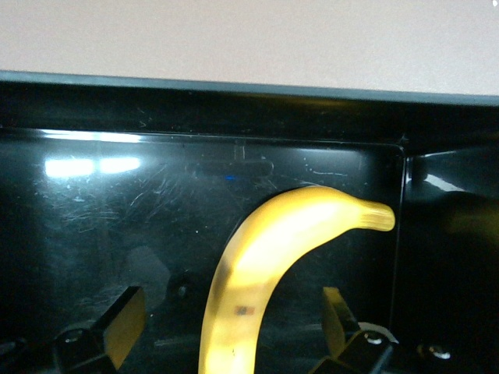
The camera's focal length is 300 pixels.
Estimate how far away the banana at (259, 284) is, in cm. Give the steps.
Actual span: about 13.0 cm
Opposite edges: (200, 346), (347, 194)
Apparent span = sqrt((347 - 200)^2 + (346 - 194)^2) = 211 px
Depth = focal length * actual span / apparent span = 300 * 13.0 / 211 = 18.5 cm
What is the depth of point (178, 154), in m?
0.203
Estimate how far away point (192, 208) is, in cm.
20.7
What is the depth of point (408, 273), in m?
0.201
